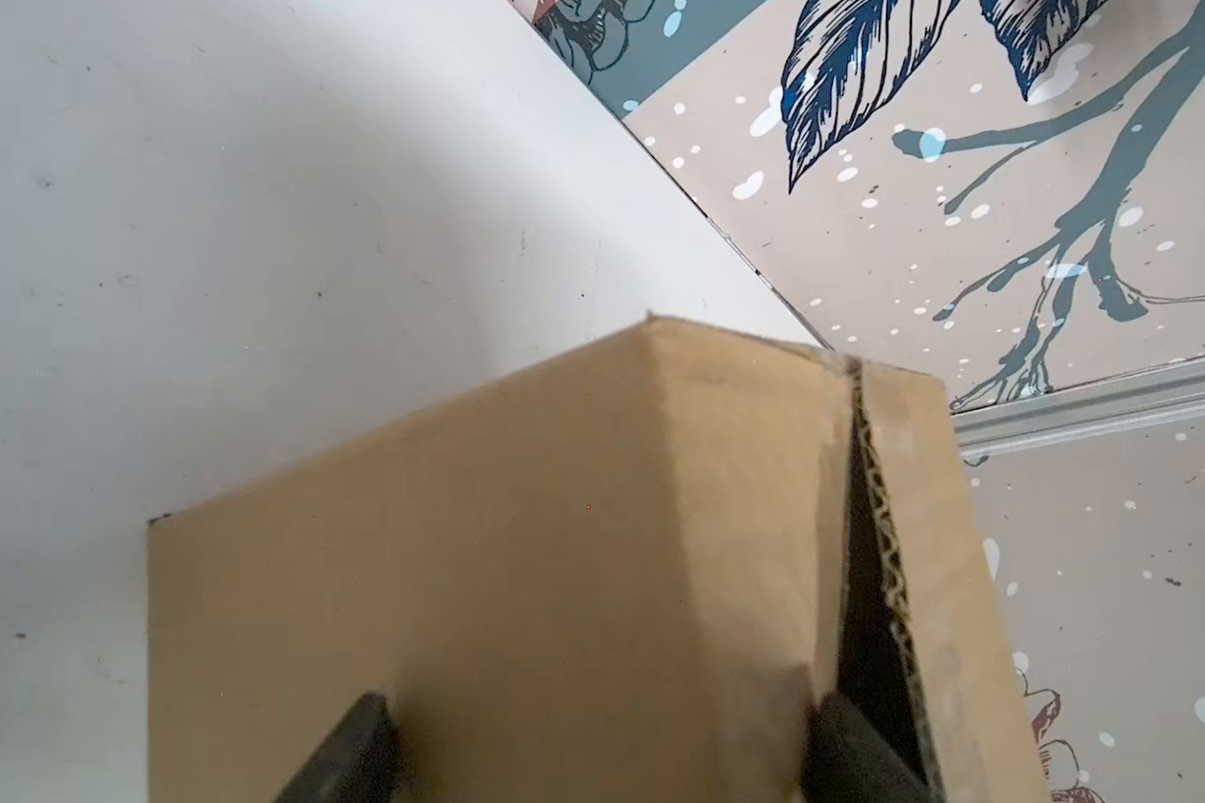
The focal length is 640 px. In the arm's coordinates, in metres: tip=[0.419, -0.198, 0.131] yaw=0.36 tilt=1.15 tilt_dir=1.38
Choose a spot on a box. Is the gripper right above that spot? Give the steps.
Box: pixel (571, 562)
Spot straight below the gripper: (223, 704)
Offset right in the picture: about -0.025 m, ignoring height (the point only appears right of the landing spot because of the viewpoint)
Offset up in the picture: about 0.018 m
Picture right, in the arm's axes = (cos(yaw), sin(yaw)) = (cos(0.36), sin(0.36)) = (0.936, 0.352)
Picture up, in the arm's axes = (-sin(yaw), cos(yaw)) = (-0.352, 0.936)
Move = offset right * picture right + offset up * picture up = -0.025 * (0.936, 0.352) + 0.018 * (-0.352, 0.936) = (-0.030, 0.008) m
New position = tip + move = (0.419, -0.198) + (-0.030, 0.008) = (0.389, -0.190) m
Distance to move = sqrt((-0.030)^2 + 0.008^2) = 0.031 m
Lined up (within 0.02 m)? 0.031 >= 0.02, so no
